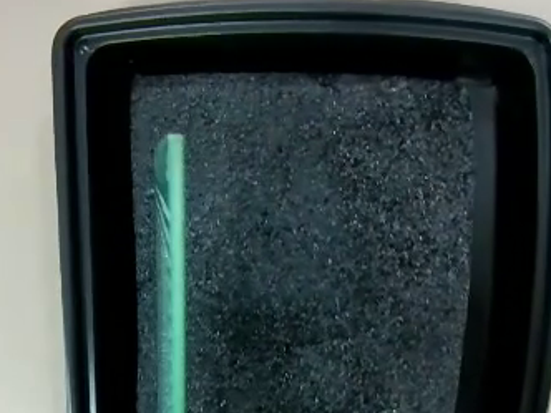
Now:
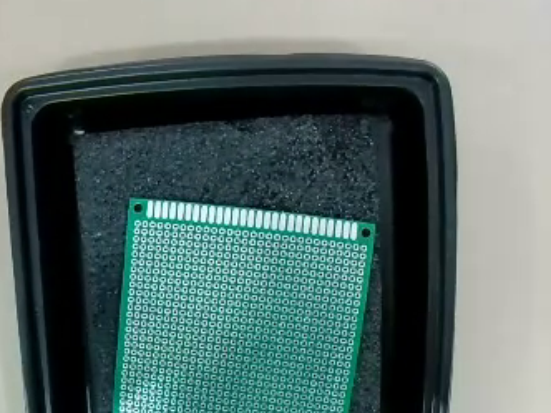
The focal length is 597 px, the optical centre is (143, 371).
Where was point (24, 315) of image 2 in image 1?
[60, 278]
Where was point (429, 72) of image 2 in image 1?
[541, 31]
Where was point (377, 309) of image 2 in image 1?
[463, 308]
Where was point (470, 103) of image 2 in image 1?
out of view
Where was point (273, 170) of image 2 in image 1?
[357, 133]
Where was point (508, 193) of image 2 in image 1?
out of view
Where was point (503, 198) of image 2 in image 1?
out of view
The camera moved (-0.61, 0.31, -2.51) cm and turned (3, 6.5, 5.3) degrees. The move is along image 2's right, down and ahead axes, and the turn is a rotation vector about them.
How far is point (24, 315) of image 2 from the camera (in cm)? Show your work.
Match in image 1: (60, 278)
Lens distortion: small
With the camera's turn undone = (60, 278) rotated by (-3, -6.5, -5.3) degrees = (-17, 319)
Shift in x = -17 - 24 = -41 px
Pixels from centre = -17 - 143 = -160 px
Depth = (focal length * move right - pixels from centre * move ahead) / shift = (597 * (-0.61) - (-160) * (-2.51)) / (-41) = (-364.17 - 401.6) / (-41) = -765.77 / (-41) = 18.7 cm
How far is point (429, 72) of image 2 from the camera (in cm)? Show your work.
Match in image 1: (541, 31)
Lens distortion: too large to triangulate
Estimated depth ≈ 14.9 cm
